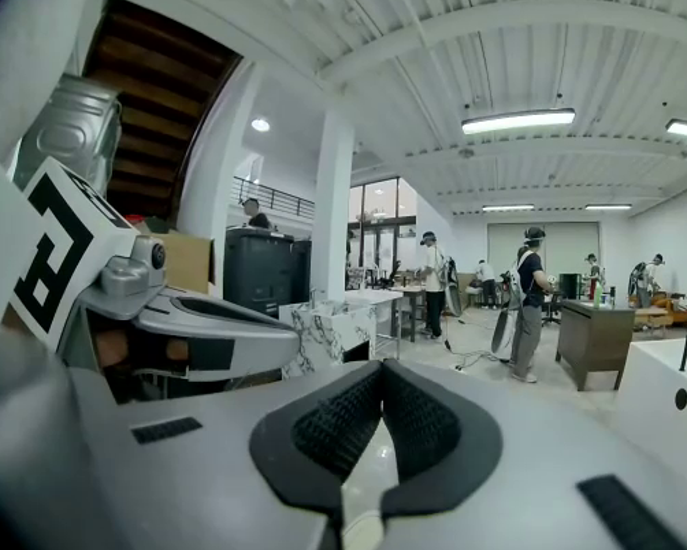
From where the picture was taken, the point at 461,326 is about 351.9 centimetres away.
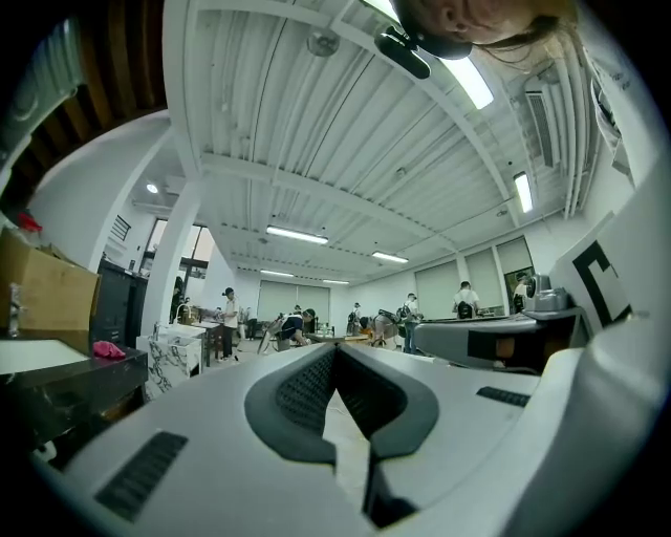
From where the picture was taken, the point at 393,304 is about 510.7 centimetres away.
